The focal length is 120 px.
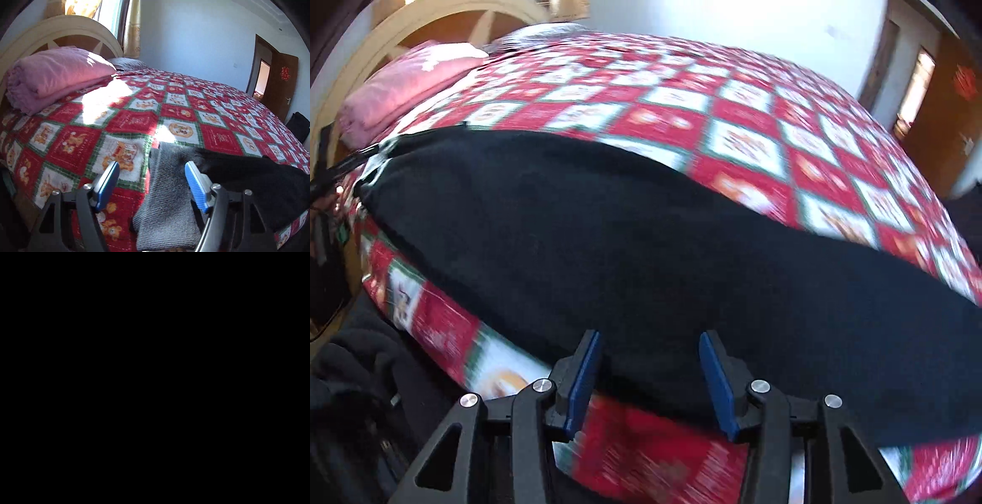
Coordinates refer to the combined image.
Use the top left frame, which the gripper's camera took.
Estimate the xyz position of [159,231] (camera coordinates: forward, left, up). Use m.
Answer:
(0.080, -0.007, -0.090)

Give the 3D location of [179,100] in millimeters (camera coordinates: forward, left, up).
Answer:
(408, -103, 115)

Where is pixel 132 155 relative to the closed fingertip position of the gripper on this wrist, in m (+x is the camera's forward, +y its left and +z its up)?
(0.042, 0.029, 0.000)

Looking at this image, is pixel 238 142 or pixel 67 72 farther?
pixel 67 72

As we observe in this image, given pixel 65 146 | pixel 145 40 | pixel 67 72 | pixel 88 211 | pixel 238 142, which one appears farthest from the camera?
pixel 145 40

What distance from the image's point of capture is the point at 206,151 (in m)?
0.157

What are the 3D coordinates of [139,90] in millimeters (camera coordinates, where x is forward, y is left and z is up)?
(439, 46, 162)

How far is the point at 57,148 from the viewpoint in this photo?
0.539 feet

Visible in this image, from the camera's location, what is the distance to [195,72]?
196.9 cm

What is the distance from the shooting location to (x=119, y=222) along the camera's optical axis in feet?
0.349

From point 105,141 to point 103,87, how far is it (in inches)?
13.35

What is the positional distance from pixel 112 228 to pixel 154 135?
161 mm

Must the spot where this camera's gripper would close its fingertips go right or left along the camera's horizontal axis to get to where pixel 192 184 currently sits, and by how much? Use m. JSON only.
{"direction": "right", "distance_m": 0.035}

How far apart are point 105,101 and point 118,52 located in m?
1.365

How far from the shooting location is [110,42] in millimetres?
1000

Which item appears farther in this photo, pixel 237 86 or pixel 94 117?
pixel 237 86

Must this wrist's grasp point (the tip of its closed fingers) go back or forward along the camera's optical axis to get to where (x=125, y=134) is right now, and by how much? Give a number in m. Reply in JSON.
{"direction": "forward", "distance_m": 0.075}

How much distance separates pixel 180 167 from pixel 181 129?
0.397ft

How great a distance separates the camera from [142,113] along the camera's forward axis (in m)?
0.271

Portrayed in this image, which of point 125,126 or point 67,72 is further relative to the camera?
point 67,72

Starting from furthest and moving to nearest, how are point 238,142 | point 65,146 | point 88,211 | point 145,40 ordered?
point 145,40, point 238,142, point 65,146, point 88,211

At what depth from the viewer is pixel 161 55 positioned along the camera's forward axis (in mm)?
1901

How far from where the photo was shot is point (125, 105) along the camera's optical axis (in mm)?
302

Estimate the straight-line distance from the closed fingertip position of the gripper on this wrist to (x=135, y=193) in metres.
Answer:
0.045

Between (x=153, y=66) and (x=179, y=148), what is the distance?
229.2 cm

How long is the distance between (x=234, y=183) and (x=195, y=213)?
0.083m

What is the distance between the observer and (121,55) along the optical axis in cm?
134.8
